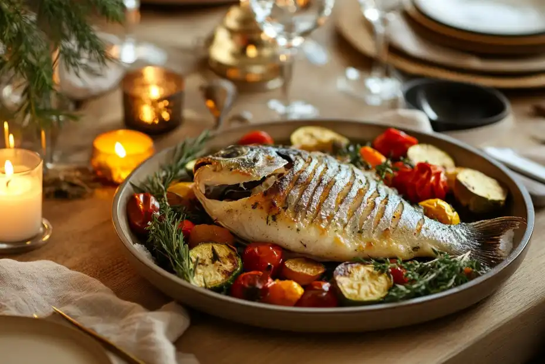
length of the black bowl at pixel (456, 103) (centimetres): 13.7
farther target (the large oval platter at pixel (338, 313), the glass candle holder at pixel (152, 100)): glass candle holder
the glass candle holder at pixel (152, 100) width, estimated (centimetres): 7.2
